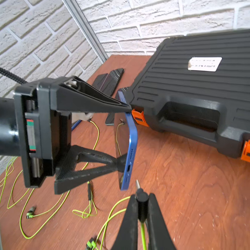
<question>Distance between the charging port at [129, 168] and the surface at [205, 86] please
Report lengths in mm. Roughly is fine. Tell me briefly.</question>
<answer>Around 208 millimetres, point to point.</answer>
<question>What margin of depth does the surface at [205, 86] have over the charging port at [129, 168] in mm? Roughly is fine. Answer in a sentence.</question>
<answer>It's 96 millimetres deeper.</answer>
<question>I'd like the distance from the camera to the surface at [173, 33]. Report lengths in mm. Roughly is fine. Answer in a sentence.</question>
<answer>The surface at [173, 33] sits about 432 millimetres away.</answer>
<question>How far back from the lens is the surface at [245, 234] in mm? Roughly is fine. Tell me briefly.</question>
<answer>Close to 175 millimetres.</answer>
<question>Could you check which is nearer to the camera, the surface at [201, 148] or the surface at [109, 78]? Answer in a sentence.</question>
<answer>The surface at [201, 148] is the nearer one.</answer>
